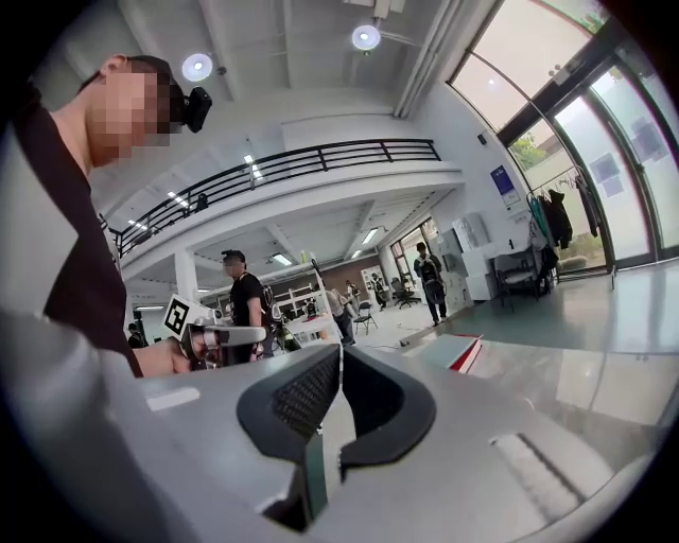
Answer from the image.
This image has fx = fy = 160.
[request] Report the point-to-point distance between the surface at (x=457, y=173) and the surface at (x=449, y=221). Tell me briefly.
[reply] I get 1.15 metres.
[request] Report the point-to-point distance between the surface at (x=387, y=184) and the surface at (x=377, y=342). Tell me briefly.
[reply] I get 3.07 metres.
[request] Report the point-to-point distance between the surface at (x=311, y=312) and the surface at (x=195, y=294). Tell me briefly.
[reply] I get 3.61 metres.
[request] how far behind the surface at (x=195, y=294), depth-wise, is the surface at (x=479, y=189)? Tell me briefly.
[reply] I'd say 0.40 metres.
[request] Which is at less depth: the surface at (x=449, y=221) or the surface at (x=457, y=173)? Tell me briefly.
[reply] The surface at (x=457, y=173) is in front.
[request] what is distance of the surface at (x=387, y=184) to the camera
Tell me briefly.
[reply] I'd estimate 2.34 metres.
